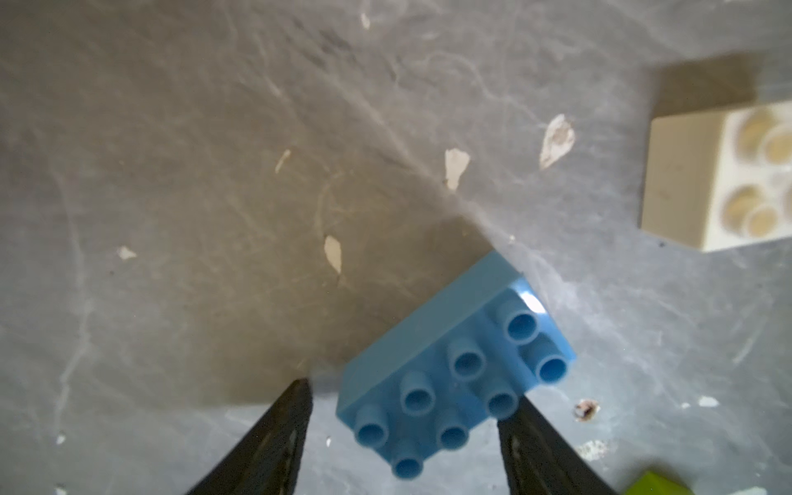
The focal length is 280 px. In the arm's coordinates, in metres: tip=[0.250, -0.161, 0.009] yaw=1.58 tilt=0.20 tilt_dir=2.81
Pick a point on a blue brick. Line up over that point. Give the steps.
Blue brick: at (446, 372)
Where the gripper would land: (397, 397)
Gap right in the picture ~ 0.012 m
Gap up in the picture ~ 0.022 m
Picture right, in the arm's axes = (cos(yaw), sin(yaw)) = (cos(1.58), sin(1.58)) = (-0.009, 1.000)
Picture up, in the arm's axes = (-sin(yaw), cos(yaw)) = (-1.000, -0.009)
Move = gap right * picture right + gap up * picture up = 0.012 * (-0.009, 1.000) + 0.022 * (-1.000, -0.009) = (-0.022, 0.012) m
Goal = tip + move = (0.250, -0.161) + (-0.022, 0.012) = (0.228, -0.149) m
Length of the move = sqrt((-0.022)**2 + 0.012**2) = 0.025 m
Already lined up (within 0.02 m)? 0.025 >= 0.02, so no
